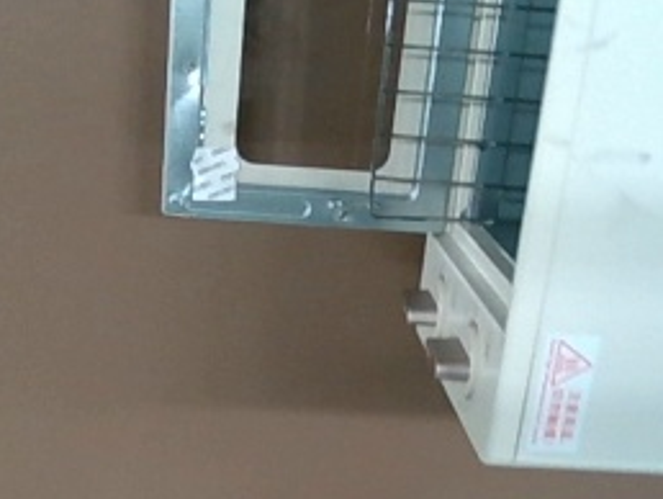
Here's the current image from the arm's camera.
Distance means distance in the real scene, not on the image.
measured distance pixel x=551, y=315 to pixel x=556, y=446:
6.2 centimetres.
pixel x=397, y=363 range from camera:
65.0 centimetres.
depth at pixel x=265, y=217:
57.1 centimetres.
